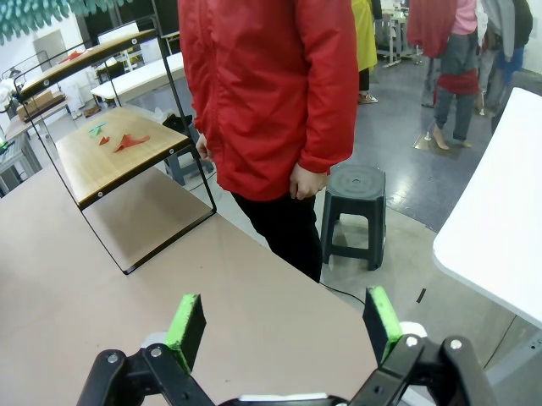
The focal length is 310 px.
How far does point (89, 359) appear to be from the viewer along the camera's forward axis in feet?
1.186

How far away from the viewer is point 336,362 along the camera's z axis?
329 mm

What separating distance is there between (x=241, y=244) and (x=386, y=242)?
1200mm

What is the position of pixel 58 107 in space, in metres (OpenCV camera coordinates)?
(-1.552, -0.754, 1.762)

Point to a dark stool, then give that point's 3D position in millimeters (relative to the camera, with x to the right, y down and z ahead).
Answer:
(356, 190), at (369, -86, 1273)

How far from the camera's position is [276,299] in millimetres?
414

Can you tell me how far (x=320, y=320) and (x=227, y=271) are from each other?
0.165 metres

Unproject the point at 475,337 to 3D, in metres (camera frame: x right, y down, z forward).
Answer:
(0.860, 0.532, 1.001)

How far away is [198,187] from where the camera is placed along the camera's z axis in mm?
2234

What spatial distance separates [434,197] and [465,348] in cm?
194.7

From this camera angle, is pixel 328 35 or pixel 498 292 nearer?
pixel 498 292

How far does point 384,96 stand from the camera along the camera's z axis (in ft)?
10.145

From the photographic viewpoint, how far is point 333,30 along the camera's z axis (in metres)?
0.426

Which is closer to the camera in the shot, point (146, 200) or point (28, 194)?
point (146, 200)

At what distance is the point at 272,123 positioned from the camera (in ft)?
1.852

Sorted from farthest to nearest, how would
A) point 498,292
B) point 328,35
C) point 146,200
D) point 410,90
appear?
point 410,90 → point 146,200 → point 328,35 → point 498,292

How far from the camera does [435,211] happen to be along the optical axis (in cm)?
166.8

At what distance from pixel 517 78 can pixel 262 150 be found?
1.809m
